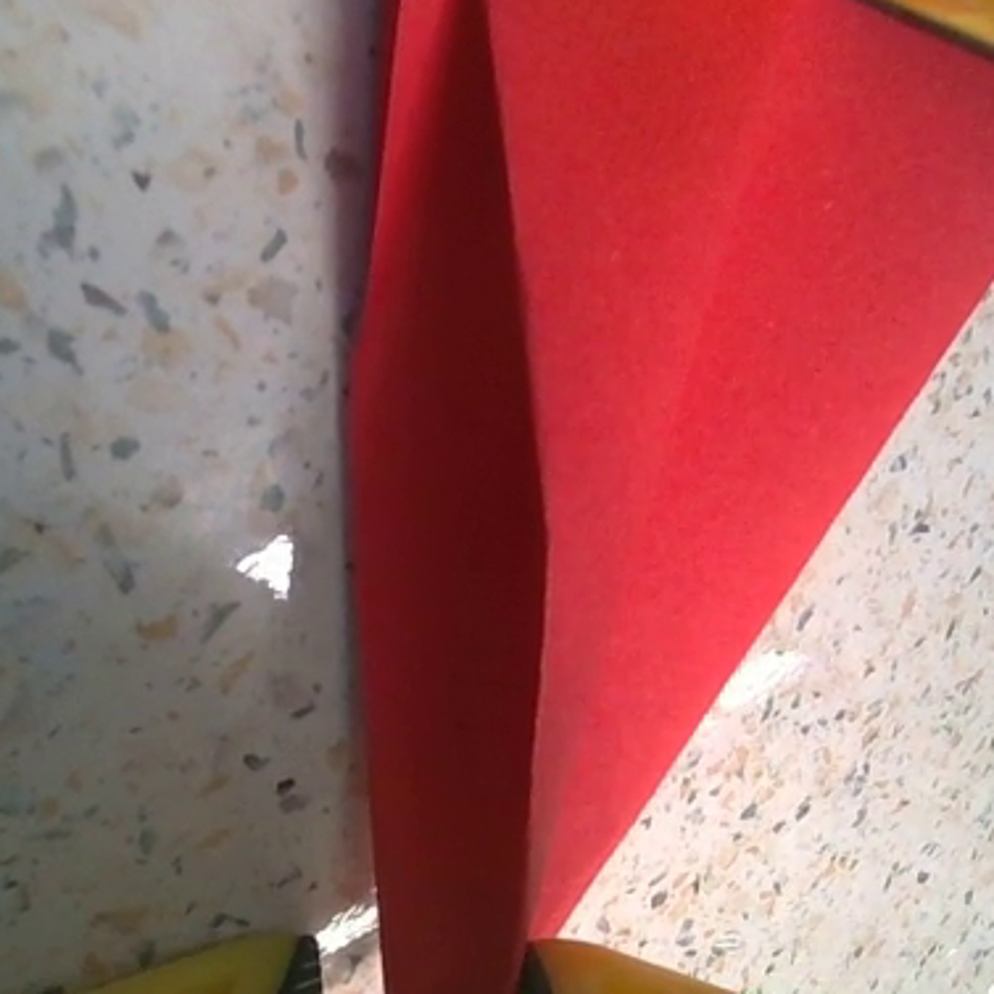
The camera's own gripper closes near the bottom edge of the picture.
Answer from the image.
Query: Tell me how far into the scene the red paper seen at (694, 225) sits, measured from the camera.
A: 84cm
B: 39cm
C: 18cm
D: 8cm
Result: D
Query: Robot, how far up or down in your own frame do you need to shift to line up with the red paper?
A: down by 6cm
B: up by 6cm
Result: B
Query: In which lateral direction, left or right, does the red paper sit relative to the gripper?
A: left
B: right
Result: B
